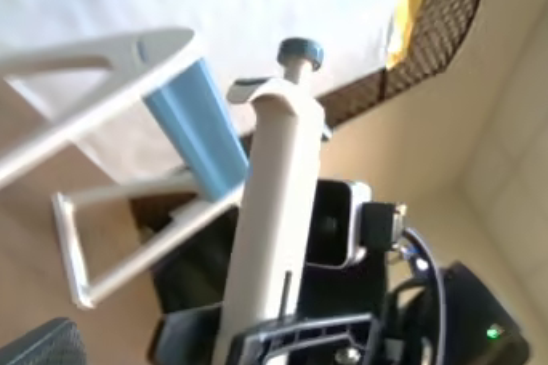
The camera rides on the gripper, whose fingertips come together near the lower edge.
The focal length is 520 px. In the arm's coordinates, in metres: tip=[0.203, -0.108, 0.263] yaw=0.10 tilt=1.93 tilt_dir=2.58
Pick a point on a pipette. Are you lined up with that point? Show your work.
Pipette: at (269, 207)
Going straight down, the gripper lands: left of the image
Gap right in the image ≈ -0.064 m (as if seen from straight overhead; perspective puts the point's pixel right of the landing spot)
Gap up in the image ≈ 0.072 m
Image right, in the arm's axes = (cos(yaw), sin(yaw)) = (cos(0.10), sin(0.10)) = (0.995, 0.100)
Image up, in the arm's axes = (-sin(yaw), cos(yaw)) = (-0.100, 0.995)
Move = gap right × image right + gap up × image up = -0.064 × (0.995, 0.100) + 0.072 × (-0.100, 0.995) = (-0.071, 0.065) m
Target = tip + move = (0.203, -0.108) + (-0.071, 0.065) = (0.132, -0.043) m
Length of the move = √((-0.071)² + 0.065²) = 0.096 m
Lined up (within 0.02 m)? 0.096 ≥ 0.02, so no
